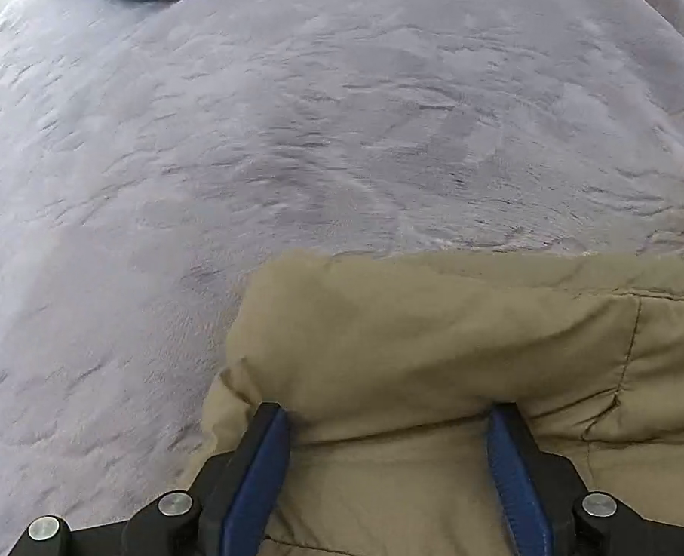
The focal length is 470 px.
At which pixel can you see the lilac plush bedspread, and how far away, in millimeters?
[307, 119], 207 millimeters

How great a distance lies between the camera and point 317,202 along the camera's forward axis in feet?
0.590

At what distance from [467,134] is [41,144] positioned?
252mm

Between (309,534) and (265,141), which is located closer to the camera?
(309,534)

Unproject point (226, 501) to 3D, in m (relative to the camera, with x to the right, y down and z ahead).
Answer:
(-0.023, 0.042, 0.079)

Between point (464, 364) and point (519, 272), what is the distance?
3.2 centimetres

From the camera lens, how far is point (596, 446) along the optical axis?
0.108 m

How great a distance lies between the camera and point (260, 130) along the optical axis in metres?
0.207

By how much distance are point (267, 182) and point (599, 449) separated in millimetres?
156

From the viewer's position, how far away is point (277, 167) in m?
0.192

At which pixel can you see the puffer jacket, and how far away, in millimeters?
(646, 383), 103 millimeters

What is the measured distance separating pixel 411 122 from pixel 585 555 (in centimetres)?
18.1

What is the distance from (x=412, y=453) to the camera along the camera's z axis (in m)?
0.120

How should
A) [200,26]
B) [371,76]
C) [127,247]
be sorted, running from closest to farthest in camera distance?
[127,247] → [371,76] → [200,26]

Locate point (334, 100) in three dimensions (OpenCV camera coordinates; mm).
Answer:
(-5, -85, 213)

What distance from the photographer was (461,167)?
0.183 metres

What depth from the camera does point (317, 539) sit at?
0.361 ft

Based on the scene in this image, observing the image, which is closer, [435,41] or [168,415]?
[168,415]

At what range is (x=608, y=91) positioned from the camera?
0.665ft
